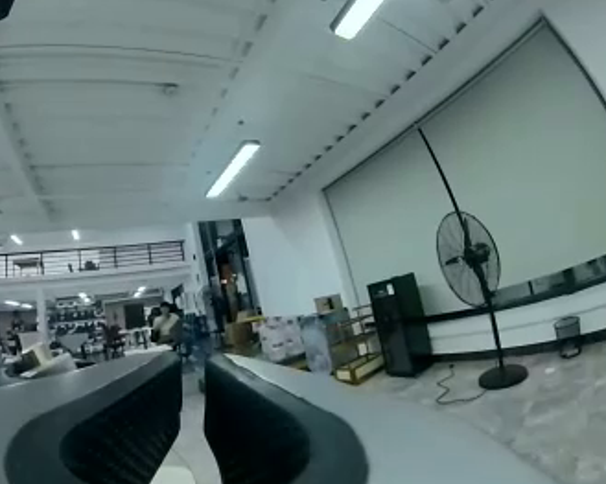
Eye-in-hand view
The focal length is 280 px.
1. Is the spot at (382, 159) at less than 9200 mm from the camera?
Yes
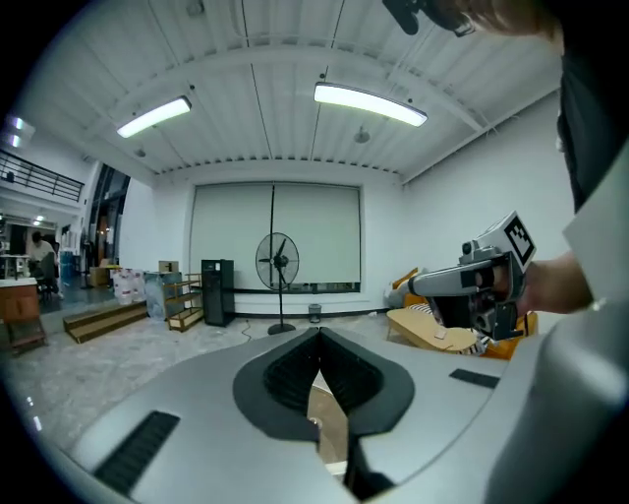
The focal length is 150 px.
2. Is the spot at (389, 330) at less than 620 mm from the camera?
No
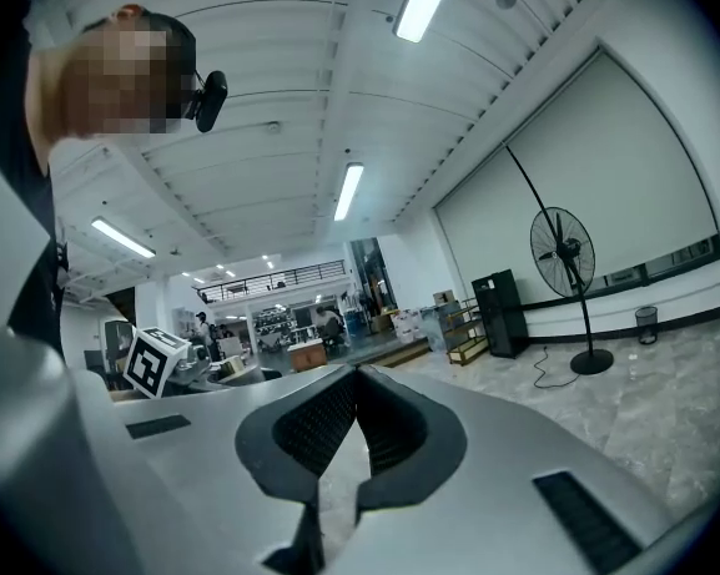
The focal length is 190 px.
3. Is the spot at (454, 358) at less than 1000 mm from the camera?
No
